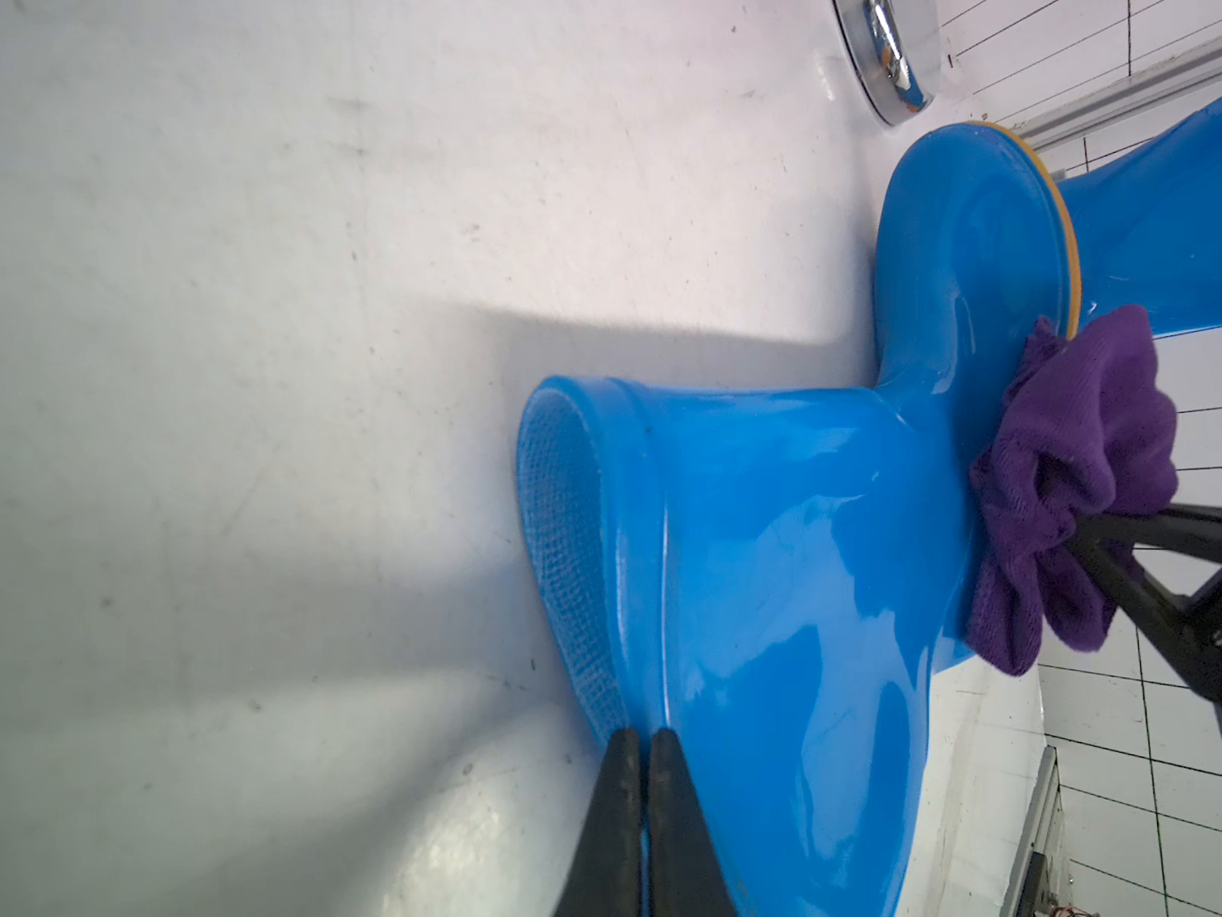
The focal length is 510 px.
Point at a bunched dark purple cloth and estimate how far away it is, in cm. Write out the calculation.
Location: (1065, 476)
Edges: (984, 451), (1131, 515)
Size in pixels = sqrt((1131 - 984)**2 + (515 - 451)**2) = 160 px
Actual size ~ 6.8 cm
Depth = focal length * actual size / size in pixels = 510 * 6.8 / 160 = 21.7 cm
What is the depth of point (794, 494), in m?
0.148
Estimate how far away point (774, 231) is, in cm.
20.0
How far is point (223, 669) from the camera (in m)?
0.072
